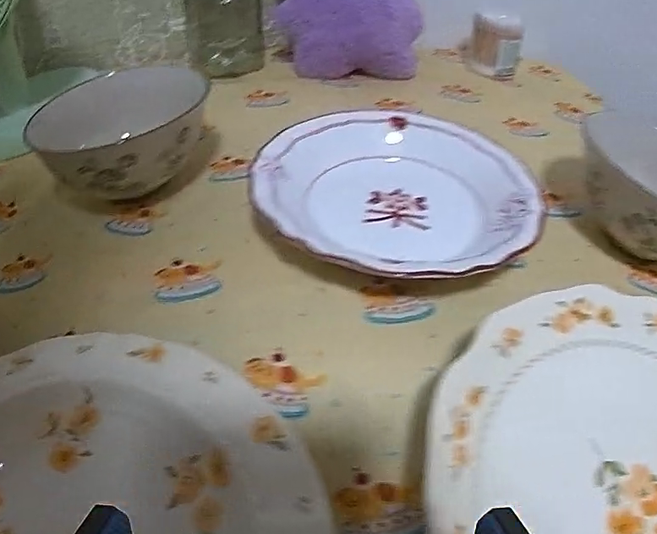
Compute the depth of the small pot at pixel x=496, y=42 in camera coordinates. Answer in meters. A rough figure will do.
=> 0.50 meters
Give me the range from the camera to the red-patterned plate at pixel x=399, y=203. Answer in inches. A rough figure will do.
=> 13 inches
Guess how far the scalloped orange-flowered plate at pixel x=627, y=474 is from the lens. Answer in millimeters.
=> 196 millimeters
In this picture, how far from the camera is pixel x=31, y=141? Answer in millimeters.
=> 288 millimeters
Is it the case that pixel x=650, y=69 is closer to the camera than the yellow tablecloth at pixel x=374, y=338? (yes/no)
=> No
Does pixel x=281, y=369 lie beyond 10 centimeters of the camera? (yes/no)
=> Yes
